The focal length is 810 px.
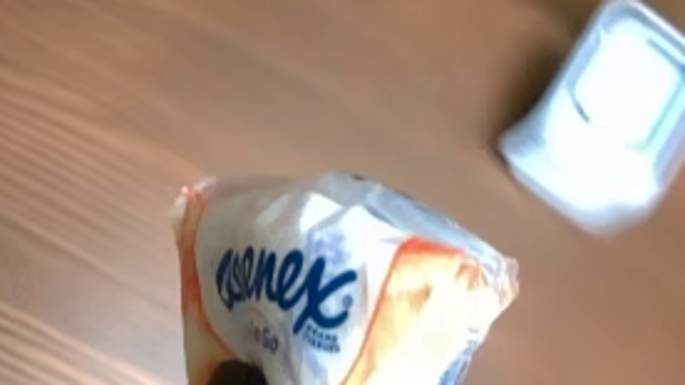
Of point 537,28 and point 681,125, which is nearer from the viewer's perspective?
point 681,125

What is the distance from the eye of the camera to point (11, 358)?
43.6 centimetres

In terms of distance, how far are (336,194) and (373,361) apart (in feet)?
0.061

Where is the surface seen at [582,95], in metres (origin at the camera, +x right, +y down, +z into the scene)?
(0.160, -0.065, 0.536)

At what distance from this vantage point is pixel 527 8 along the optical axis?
630 millimetres

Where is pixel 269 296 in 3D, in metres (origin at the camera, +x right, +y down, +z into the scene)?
(-0.007, 0.010, 0.083)

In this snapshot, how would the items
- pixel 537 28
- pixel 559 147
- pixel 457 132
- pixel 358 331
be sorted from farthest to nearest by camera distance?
pixel 537 28 → pixel 457 132 → pixel 559 147 → pixel 358 331

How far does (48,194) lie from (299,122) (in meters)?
0.163

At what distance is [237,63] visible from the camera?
52.4 centimetres

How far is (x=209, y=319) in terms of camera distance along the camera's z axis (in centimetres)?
9.2

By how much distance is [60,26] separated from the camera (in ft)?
1.587

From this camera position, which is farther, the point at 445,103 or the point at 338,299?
the point at 445,103

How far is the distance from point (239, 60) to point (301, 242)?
456mm

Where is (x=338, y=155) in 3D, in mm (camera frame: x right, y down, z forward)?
(-3, -25, 537)

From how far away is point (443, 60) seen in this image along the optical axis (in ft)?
1.922

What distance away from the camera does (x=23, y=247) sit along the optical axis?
0.450 meters

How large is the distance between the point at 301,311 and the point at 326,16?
0.497m

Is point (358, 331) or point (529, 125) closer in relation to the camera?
point (358, 331)

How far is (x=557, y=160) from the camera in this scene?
547 mm

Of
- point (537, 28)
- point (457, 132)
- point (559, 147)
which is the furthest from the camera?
point (537, 28)

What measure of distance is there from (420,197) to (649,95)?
170 millimetres

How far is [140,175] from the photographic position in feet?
1.585

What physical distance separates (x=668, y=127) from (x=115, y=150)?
367mm
